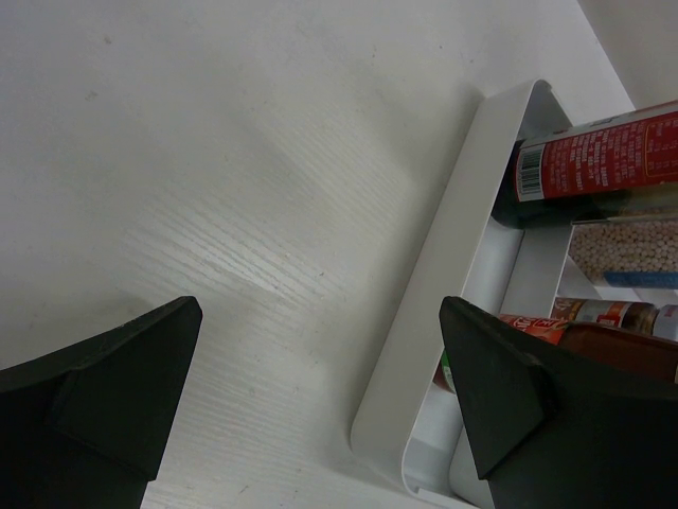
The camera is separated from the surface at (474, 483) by 10.0 inches.
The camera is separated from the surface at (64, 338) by 6.1 inches.
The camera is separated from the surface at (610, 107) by 17.0 inches.
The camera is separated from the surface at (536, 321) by 8.8 inches.
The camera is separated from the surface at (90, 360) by 3.5 inches.
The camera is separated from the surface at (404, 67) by 10.2 inches.
